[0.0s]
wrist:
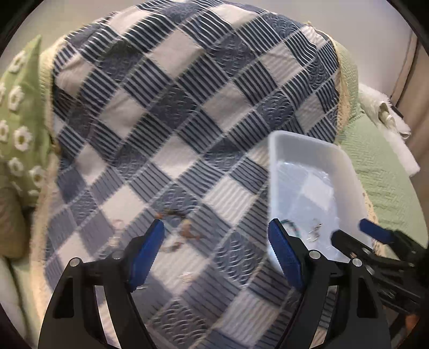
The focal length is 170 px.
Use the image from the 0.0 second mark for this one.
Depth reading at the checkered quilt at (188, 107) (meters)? about 0.285 m
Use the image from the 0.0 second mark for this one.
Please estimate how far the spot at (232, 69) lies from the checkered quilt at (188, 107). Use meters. about 0.111 m
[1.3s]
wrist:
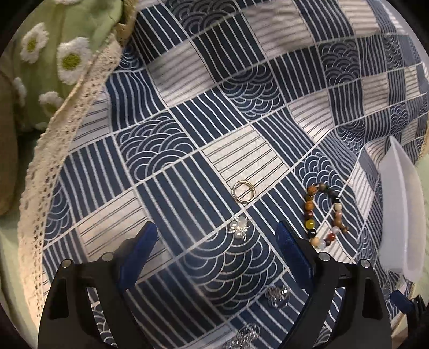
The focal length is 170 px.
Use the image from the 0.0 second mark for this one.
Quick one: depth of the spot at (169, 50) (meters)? about 0.214 m
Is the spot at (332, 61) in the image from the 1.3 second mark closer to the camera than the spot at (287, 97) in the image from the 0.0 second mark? yes
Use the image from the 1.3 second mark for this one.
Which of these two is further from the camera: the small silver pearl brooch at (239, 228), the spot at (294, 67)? the spot at (294, 67)
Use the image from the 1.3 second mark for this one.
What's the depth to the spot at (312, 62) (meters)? about 0.152 m
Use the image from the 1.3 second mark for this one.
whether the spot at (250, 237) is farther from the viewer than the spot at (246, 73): no
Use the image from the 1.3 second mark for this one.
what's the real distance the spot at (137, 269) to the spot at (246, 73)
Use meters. about 0.229 m
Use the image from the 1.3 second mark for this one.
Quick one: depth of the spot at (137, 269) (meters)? about 0.074 m
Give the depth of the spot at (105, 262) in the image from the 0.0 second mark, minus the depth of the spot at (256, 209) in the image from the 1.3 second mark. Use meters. -0.089 m
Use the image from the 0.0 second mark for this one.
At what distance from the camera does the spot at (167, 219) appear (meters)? about 0.271 m
